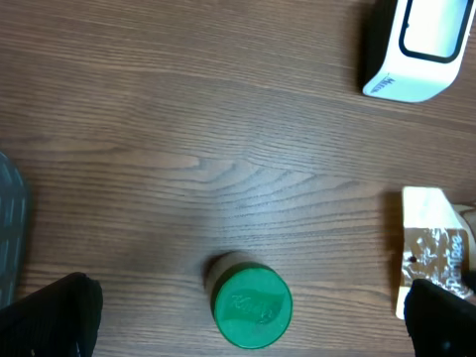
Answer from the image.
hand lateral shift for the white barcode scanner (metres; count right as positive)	0.173
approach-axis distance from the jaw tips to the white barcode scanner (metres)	0.289
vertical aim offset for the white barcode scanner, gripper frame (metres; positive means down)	-0.066
